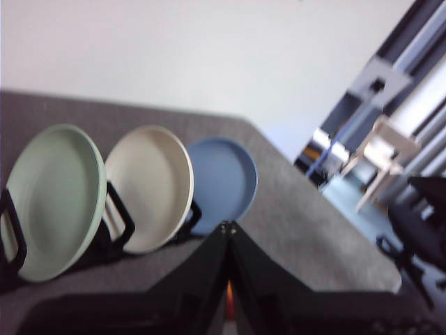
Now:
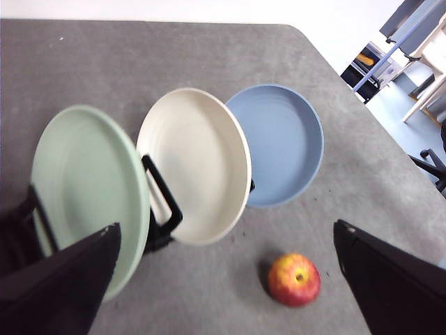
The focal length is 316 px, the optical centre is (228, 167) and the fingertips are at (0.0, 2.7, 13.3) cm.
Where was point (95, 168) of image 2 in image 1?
[64, 177]
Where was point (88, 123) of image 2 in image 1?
[62, 142]
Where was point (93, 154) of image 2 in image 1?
[63, 167]
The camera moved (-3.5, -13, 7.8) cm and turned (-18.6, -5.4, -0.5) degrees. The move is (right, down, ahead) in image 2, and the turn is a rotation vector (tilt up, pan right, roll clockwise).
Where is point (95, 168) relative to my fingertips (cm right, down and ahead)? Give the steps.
In image 1: (64, 177)
Lens distortion: small
Without the rotation = (64, 177) rotated by (18.6, 5.4, 0.5) degrees = (95, 72)
Disparity in y = 72 - 168 = -96 px
Pixels from centre = 72 - 167 = -95 px
Depth = (focal length * move down - pixels from centre * move ahead) / disparity = (316 * (-13) - (-95) * 7.8) / (-96) = (-4108 - (-741)) / (-96) = -3367 / (-96) = 35.1 cm
Right of the camera ~ -14.6 cm
Down from the camera ~ 0.1 cm
Offset = (right, down, depth) - fingertips = (-14.6, 0.1, 35.1) - (0.0, 2.7, 13.3) = (-14.6, -2.6, 21.8) cm
Between the fingers? no
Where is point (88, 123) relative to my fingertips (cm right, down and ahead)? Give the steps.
In image 1: (62, 142)
Lens distortion: small
Without the rotation = (62, 142) rotated by (18.6, 5.4, 0.5) degrees = (87, 34)
Disparity in y = 34 - 123 = -89 px
Pixels from centre = 34 - 167 = -133 px
Depth = (focal length * move down - pixels from centre * move ahead) / disparity = (316 * (-13) - (-133) * 7.8) / (-89) = (-4108 - (-1037.4)) / (-89) = -3070.6 / (-89) = 34.5 cm
Right of the camera = (x - centre x) * depth / focal length = (88 - 228) * 34.5 / 316 = -15.3 cm
Down from the camera = (y - centre y) * depth / focal length = (123 - 167) * 34.5 / 316 = -4.8 cm
Offset = (right, down, depth) - fingertips = (-15.3, -4.8, 34.5) - (0.0, 2.7, 13.3) = (-15.3, -7.5, 21.2) cm
Between the fingers? no
